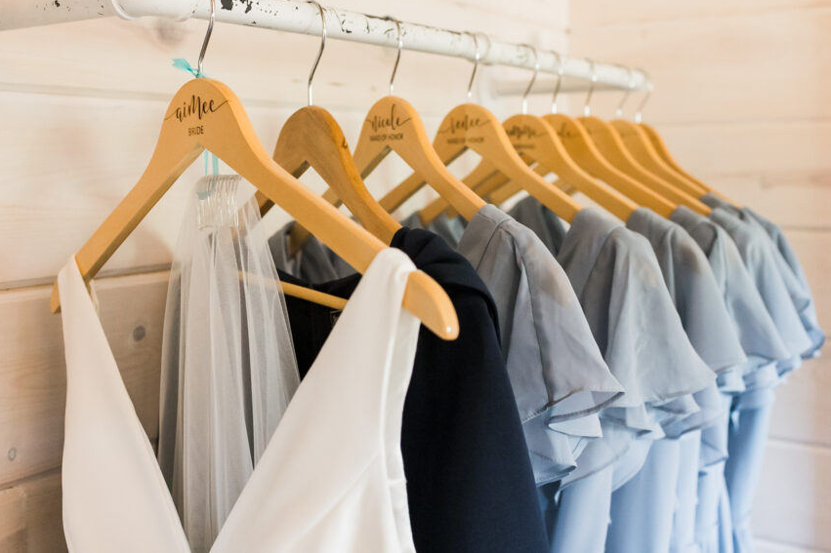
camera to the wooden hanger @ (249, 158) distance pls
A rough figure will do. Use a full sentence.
The wooden hanger @ (249, 158) lies at roughly 109 cm from the camera.
